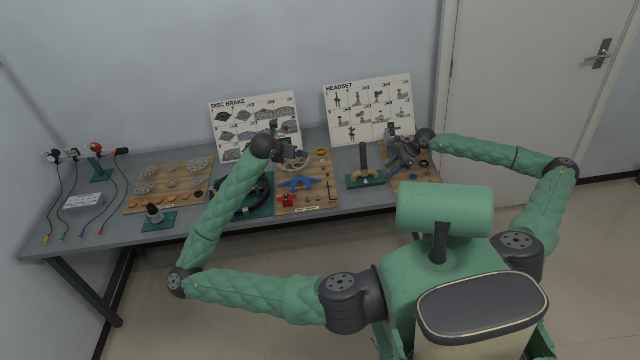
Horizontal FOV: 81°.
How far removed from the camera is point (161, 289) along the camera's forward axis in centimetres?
233.4

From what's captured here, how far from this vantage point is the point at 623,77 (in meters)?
2.007

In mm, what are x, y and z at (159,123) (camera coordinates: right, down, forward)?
(-838, -295, 1971)

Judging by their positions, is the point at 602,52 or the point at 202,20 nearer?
the point at 202,20

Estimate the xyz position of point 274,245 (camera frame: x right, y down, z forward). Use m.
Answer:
(-0.298, 0.430, 2.476)

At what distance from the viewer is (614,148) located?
7.675 feet

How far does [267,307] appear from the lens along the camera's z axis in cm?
104.3

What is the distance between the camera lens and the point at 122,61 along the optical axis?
1.740 metres

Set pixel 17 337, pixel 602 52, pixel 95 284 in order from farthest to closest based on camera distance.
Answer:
pixel 95 284 > pixel 602 52 > pixel 17 337

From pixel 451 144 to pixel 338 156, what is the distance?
0.552 meters

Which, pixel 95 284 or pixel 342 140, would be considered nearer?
pixel 342 140

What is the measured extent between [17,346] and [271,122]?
4.730ft

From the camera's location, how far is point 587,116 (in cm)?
202.7

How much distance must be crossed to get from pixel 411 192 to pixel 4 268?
5.611 ft

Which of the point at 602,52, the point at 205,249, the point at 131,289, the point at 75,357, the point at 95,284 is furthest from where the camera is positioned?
the point at 131,289

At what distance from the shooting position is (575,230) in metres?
2.264

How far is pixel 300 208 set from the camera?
1590 millimetres

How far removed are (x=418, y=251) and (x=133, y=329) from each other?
1911mm

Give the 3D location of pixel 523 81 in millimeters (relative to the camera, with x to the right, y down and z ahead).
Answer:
(1000, -484, 1854)

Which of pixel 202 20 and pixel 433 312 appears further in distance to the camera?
pixel 202 20

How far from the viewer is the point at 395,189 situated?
5.255ft

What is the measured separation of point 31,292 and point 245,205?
3.394ft

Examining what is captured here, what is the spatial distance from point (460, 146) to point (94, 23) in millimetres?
1617
